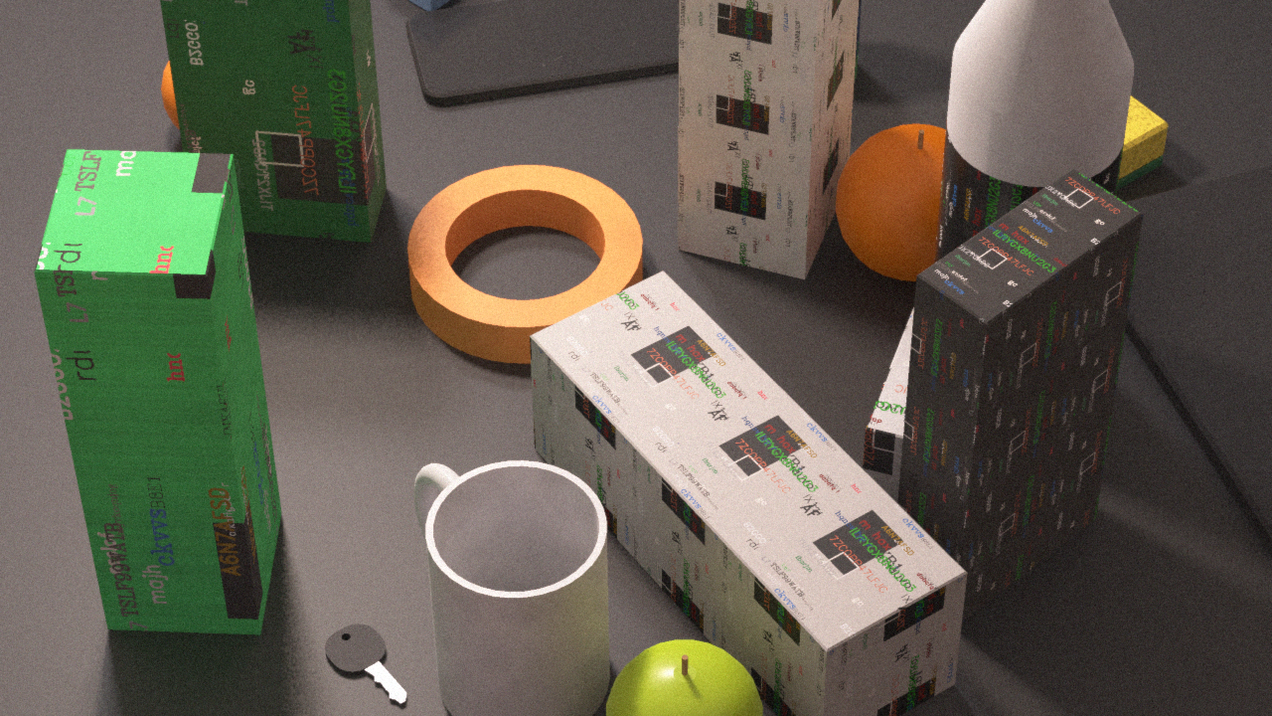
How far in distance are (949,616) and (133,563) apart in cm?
34.1

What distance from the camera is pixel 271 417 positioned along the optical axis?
139.0 centimetres

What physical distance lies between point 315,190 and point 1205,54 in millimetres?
469

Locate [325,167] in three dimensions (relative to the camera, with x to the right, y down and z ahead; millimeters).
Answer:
(-147, -90, 1438)

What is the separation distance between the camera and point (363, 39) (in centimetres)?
140.5

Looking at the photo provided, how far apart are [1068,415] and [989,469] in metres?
0.05

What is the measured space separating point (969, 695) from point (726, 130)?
29.3cm

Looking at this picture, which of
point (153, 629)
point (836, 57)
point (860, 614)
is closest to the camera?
point (860, 614)

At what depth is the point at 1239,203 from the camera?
146.9 centimetres

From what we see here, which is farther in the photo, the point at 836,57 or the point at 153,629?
the point at 836,57

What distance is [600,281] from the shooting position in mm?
1416

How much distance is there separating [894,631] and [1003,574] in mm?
101

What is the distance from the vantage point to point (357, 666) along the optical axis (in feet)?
4.22

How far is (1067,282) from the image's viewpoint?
119.7cm

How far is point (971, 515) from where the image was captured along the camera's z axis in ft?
4.10

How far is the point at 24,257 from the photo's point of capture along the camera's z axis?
4.807 ft

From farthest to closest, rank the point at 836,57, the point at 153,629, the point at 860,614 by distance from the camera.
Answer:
the point at 836,57 > the point at 153,629 > the point at 860,614

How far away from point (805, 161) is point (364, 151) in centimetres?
20.9

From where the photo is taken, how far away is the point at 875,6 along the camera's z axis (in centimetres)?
159.4

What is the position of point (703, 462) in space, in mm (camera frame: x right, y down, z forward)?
(28, 44, 1269)

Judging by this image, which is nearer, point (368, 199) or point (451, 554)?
point (451, 554)

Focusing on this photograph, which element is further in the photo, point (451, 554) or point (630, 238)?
point (630, 238)

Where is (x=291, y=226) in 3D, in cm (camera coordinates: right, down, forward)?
(-16.7, -6.4, 146.9)
